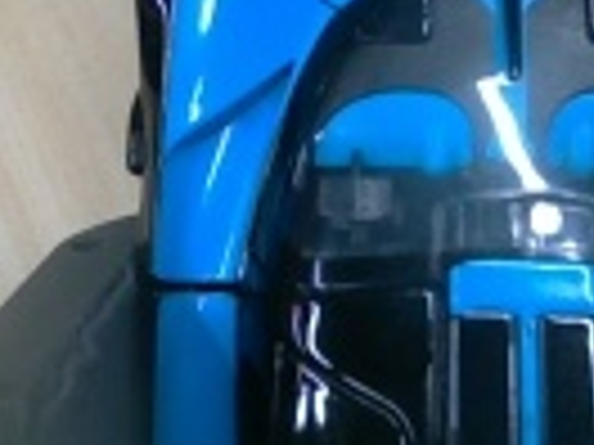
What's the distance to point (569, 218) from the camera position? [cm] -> 7.1 cm
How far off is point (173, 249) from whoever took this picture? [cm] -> 7.8 cm
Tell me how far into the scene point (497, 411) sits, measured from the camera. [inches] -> 2.7 in
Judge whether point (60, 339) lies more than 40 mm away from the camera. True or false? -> true
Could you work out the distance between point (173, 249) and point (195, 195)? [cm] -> 0.5 cm
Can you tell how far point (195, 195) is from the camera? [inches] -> 3.1 in
